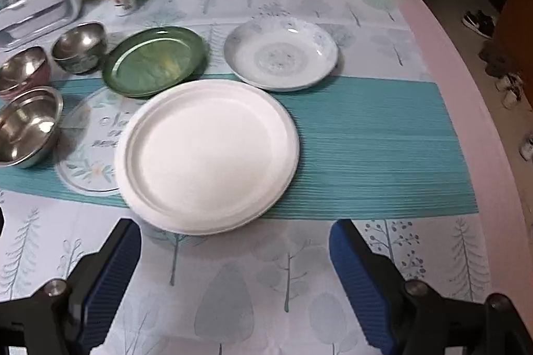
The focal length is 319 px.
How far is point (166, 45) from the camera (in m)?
0.522
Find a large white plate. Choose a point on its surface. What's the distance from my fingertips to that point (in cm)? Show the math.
Where the fingertips would meet: pixel (237, 227), depth ≈ 12.9 cm
Large white plate: pixel (208, 148), depth ≈ 39.7 cm
Ahead = object depth − fingertip depth = 39.7 − 12.9 = 26.8 cm
Right of the fingertips ≈ -3.4 cm
Down from the fingertips ≈ -2.5 cm
Distance = √(ahead² + right² + down²) = √(26.8² + (-3.4)² + (-2.5)²) = 27.1 cm
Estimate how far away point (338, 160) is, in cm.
37.2
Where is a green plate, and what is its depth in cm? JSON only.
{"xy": [156, 61], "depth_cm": 50.5}
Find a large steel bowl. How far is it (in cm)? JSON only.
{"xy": [25, 127], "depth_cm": 43.7}
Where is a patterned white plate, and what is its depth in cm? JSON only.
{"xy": [281, 54], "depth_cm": 48.6}
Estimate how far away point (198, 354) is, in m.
0.255
